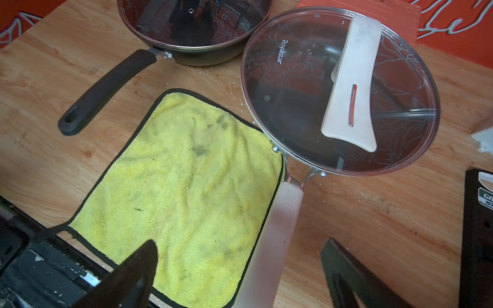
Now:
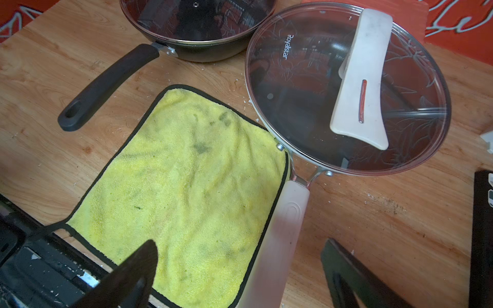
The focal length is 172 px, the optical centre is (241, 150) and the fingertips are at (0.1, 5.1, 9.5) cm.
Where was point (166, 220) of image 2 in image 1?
[166, 221]
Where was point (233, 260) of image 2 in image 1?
[230, 259]
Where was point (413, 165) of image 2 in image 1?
[404, 164]
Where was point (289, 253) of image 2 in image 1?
[283, 251]
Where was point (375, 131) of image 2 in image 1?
[364, 134]
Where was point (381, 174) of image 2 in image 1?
[374, 174]
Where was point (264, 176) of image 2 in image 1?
[261, 177]
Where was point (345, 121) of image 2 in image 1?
[336, 125]
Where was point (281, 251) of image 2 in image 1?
[275, 250]
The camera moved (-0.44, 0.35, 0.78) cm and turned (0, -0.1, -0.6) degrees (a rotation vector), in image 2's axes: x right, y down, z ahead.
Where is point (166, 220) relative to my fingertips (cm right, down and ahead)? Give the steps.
Same point in image 1: (166, 221)
Lens distortion: small
With the camera's turn undone = (166, 221) rotated by (0, 0.1, 0.6) degrees = (166, 220)
Parallax in x = 166 - 166 = 0 px, too small to triangulate
Depth by eye ~ 27.1 cm
Right of the camera ~ -11.7 cm
Down from the camera ~ 10.3 cm
From the fingertips = (right, down, depth) - fingertips = (-11.7, 10.3, 27.1) - (0.1, 5.1, 9.5) = (-11.8, 5.2, 17.6) cm
Would closing now pinch that exact spot? no
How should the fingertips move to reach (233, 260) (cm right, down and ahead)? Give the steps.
Same point in image 1: (230, 259)
Lens distortion: small
With the camera's turn undone = (230, 259) rotated by (0, 0.1, 0.6) degrees = (229, 259)
Parallax in x = 229 - 233 = -4 px, too small to triangulate
Depth by eye ~ 25.4 cm
Right of the camera ~ -1.2 cm
Down from the camera ~ 15.2 cm
From the fingertips = (right, down, depth) - fingertips = (-1.2, 15.2, 25.4) - (0.1, 5.1, 9.5) = (-1.3, 10.1, 15.9) cm
Would closing now pinch that exact spot? no
